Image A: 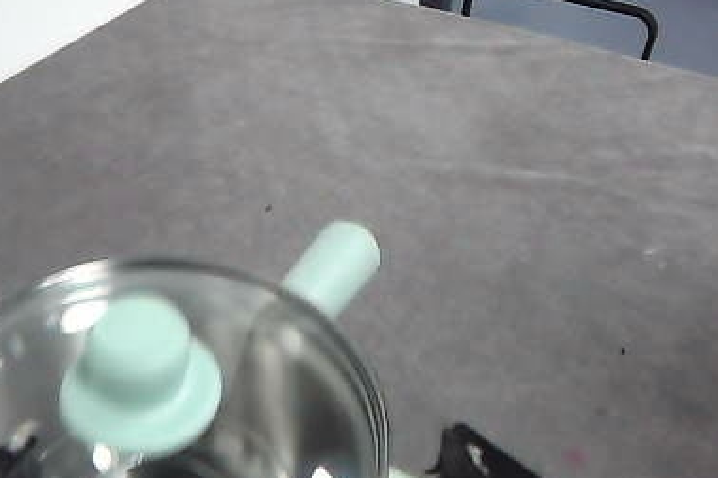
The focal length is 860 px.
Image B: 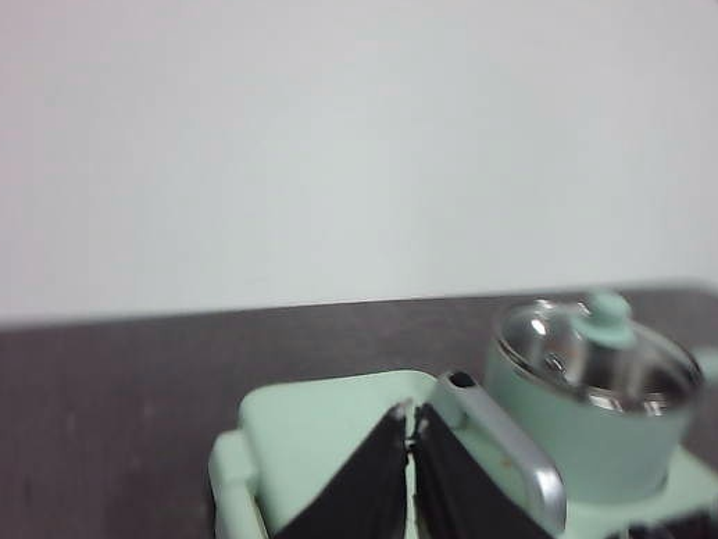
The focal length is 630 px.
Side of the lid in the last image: right.
